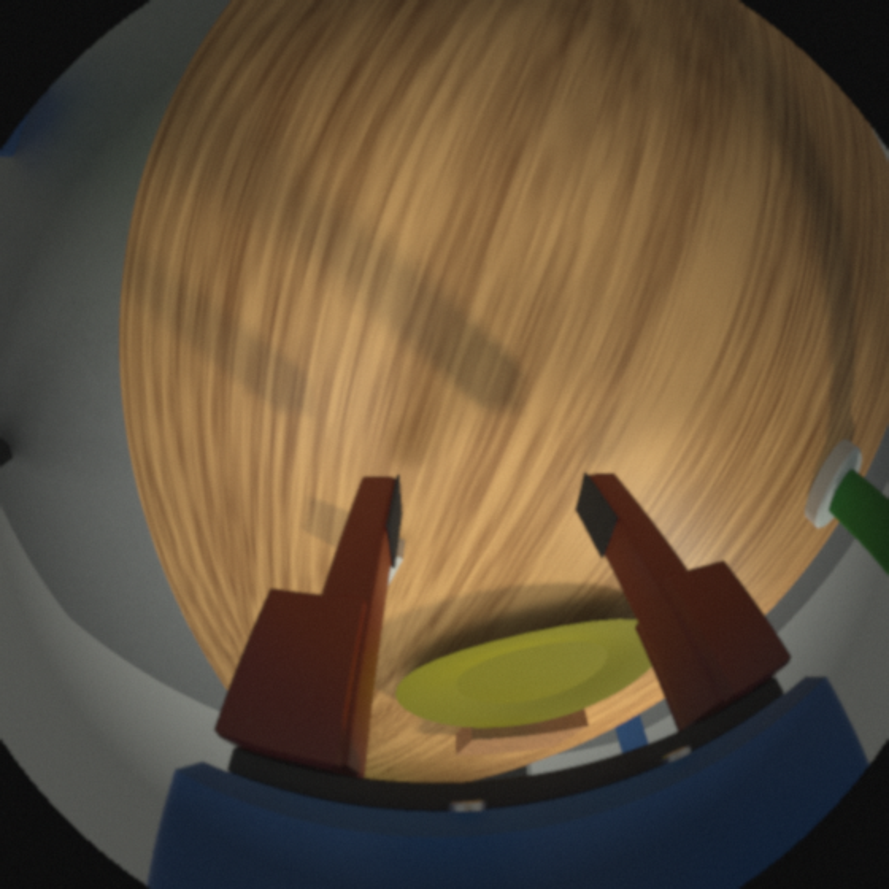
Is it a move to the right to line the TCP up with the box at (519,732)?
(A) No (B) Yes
B
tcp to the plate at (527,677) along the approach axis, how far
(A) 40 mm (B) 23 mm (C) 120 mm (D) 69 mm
B
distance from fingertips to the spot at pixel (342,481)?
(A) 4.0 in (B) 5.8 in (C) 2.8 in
C
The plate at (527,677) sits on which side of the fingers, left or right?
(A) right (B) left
A
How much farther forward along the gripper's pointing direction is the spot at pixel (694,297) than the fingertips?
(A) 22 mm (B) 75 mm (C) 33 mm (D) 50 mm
A
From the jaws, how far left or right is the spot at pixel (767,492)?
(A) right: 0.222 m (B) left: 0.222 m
A
